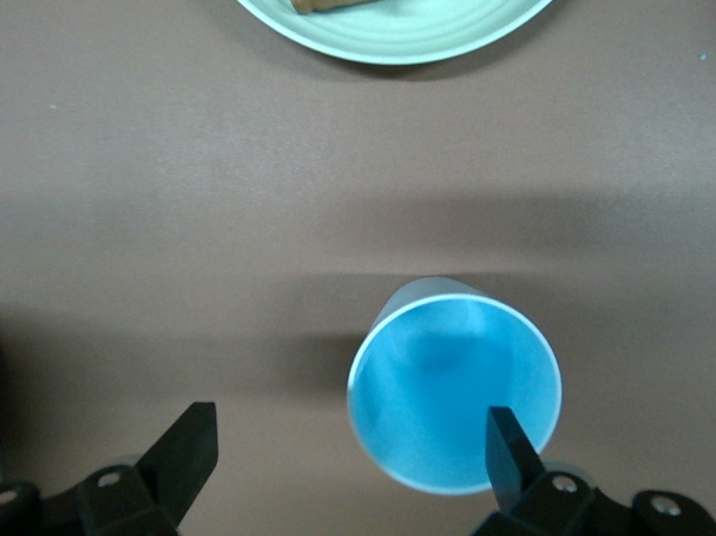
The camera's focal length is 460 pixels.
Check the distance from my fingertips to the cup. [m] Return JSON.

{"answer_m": 0.094}

